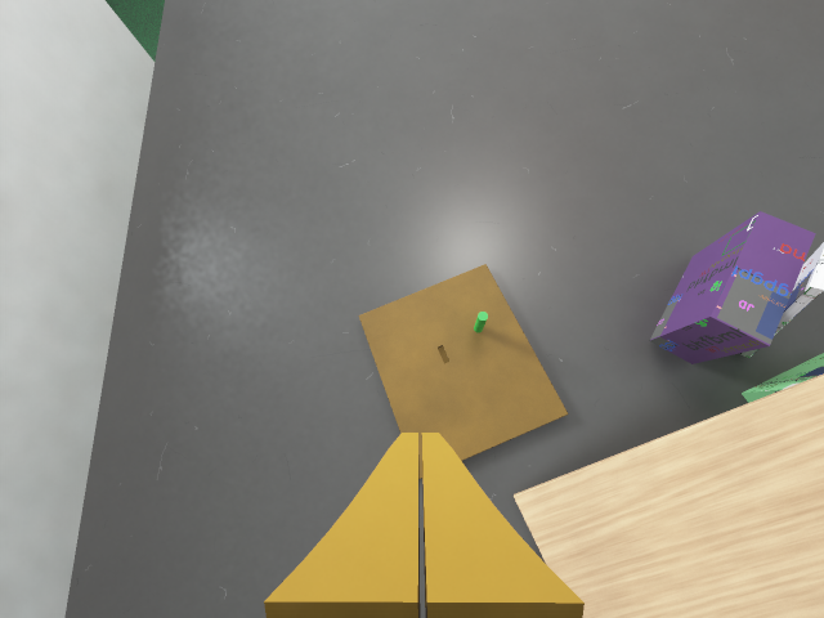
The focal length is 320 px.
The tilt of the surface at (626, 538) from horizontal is 17 deg.
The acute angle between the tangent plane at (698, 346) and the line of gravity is 0 deg.
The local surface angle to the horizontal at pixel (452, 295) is 0 deg.
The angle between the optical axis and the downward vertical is 20 deg.
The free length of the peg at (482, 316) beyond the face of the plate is 0.036 m.
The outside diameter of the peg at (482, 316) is 0.008 m.
